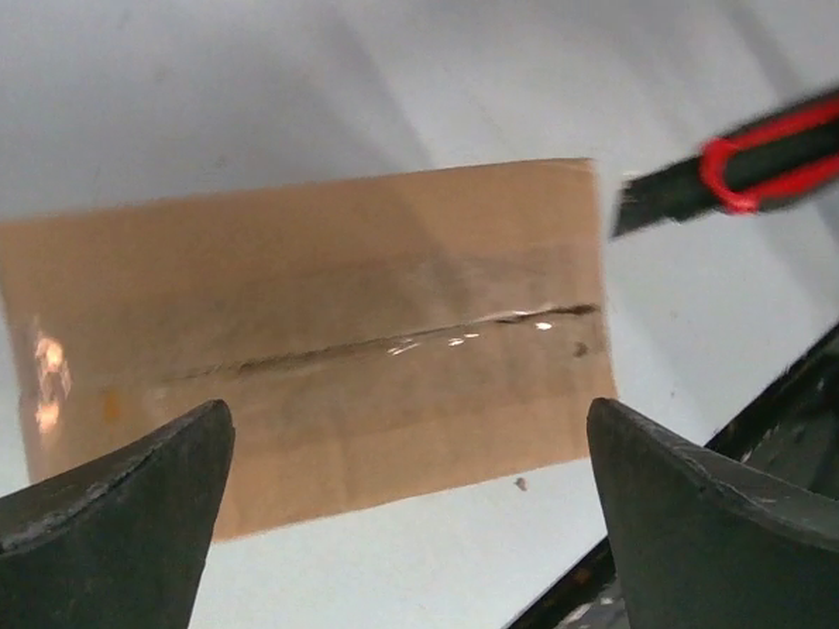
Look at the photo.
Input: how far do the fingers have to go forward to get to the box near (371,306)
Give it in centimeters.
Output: 4.1 centimeters
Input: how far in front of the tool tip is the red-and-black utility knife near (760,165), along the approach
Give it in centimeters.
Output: 8.5 centimeters
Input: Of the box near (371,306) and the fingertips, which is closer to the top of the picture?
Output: the box near (371,306)
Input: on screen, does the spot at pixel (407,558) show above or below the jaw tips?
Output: below
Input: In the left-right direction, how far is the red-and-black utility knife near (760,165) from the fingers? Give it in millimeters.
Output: right by 113 millimeters
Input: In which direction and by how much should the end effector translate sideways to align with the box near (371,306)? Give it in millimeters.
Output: left by 11 millimeters
